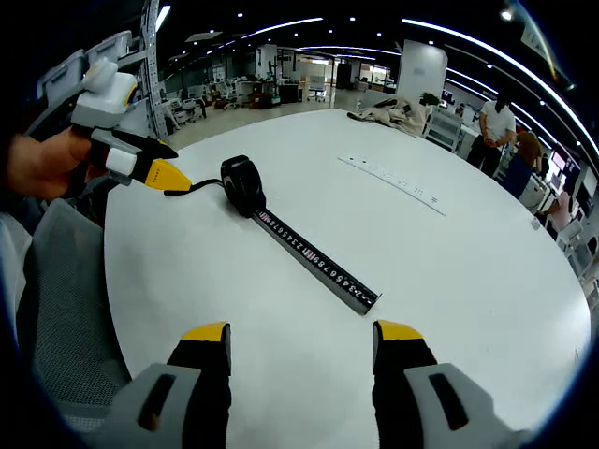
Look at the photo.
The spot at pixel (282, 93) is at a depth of 4.08 meters.
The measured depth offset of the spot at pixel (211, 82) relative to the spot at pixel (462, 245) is 3.71 meters.
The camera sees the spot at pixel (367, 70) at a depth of 4.38 meters.
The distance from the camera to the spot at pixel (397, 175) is 0.44 meters.
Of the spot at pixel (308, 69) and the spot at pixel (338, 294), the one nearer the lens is the spot at pixel (338, 294).
